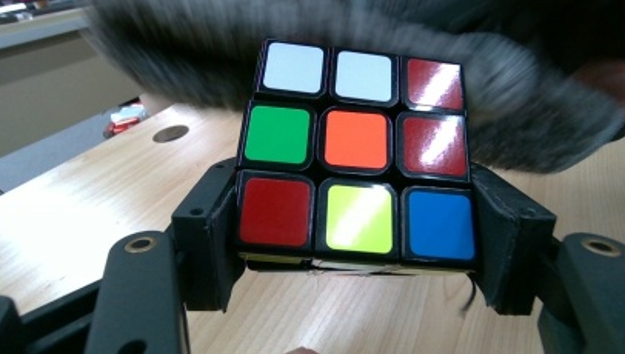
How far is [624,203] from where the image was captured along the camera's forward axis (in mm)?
256

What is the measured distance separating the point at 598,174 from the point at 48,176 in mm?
576

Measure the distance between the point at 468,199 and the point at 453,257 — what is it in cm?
1.6

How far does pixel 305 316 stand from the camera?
211mm

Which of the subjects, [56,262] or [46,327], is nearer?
[46,327]

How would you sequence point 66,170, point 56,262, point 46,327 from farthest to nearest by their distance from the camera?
point 66,170 → point 56,262 → point 46,327

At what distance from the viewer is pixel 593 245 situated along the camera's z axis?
0.065 m

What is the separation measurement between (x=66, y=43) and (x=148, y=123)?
1.193 metres

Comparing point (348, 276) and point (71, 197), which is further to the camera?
point (71, 197)

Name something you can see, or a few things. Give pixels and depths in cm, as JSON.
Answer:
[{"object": "cube", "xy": [357, 148], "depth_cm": 9.2}]

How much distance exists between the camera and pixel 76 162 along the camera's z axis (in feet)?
1.381

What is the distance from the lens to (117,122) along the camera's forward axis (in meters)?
2.050

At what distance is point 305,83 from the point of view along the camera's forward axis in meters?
0.096

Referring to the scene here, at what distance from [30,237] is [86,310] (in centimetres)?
32.6

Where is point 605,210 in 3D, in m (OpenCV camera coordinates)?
(0.223, 0.025, 0.253)

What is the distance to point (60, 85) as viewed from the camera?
4.340ft

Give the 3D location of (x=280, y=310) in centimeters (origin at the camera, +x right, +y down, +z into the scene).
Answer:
(-2.0, 8.6, 21.6)

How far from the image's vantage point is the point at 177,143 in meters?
0.428
